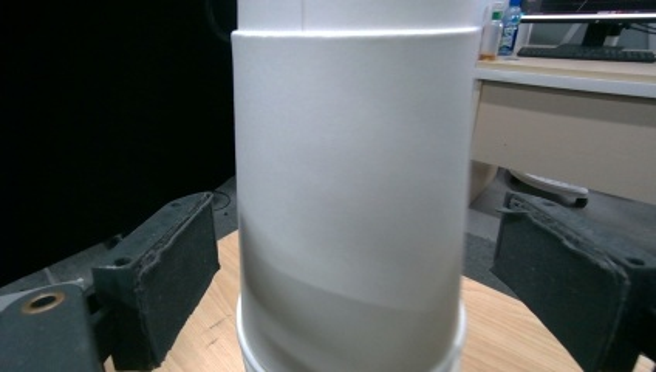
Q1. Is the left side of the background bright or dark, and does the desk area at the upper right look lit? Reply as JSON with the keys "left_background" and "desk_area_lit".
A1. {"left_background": "dark", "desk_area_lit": true}

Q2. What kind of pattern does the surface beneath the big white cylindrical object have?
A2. Light wood grain

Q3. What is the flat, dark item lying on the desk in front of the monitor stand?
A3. It is a computer keyboard.

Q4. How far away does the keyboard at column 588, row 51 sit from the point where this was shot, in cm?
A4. 133.4

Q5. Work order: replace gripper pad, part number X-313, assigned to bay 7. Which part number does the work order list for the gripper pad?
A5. X-313

